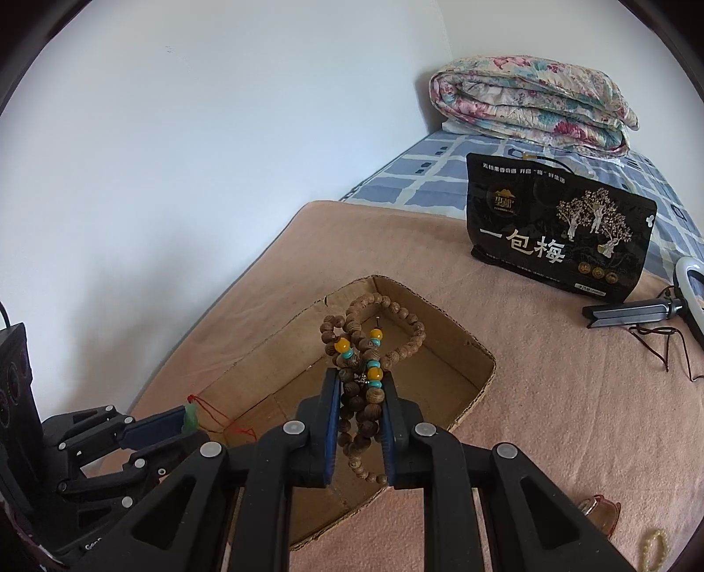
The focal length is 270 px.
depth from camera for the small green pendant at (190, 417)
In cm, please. 14.0 centimeters
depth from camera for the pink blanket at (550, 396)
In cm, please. 20.1 centimeters
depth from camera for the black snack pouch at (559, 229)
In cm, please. 22.9 centimeters
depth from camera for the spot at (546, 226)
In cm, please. 23.8 centimeters
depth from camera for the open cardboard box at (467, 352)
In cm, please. 21.5 centimeters
